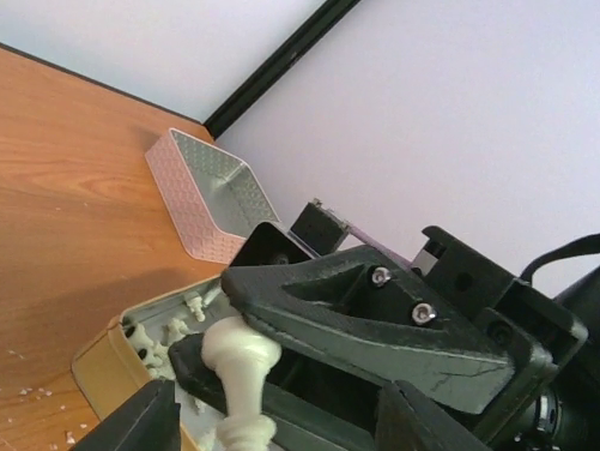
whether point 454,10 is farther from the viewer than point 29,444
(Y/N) Y.
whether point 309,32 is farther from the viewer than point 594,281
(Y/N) Y.
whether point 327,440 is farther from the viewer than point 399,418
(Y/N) Y.
